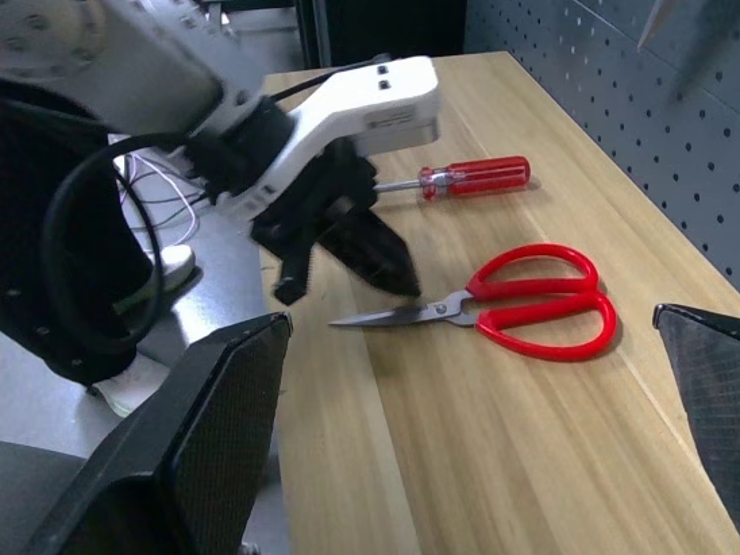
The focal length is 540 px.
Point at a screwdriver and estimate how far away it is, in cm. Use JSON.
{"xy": [490, 174], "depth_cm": 40.7}
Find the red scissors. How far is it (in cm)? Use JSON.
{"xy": [584, 296], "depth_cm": 32.4}
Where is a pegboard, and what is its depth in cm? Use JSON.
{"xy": [733, 119], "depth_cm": 31.2}
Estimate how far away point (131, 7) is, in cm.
19.4
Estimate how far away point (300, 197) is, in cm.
25.2
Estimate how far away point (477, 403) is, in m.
0.279
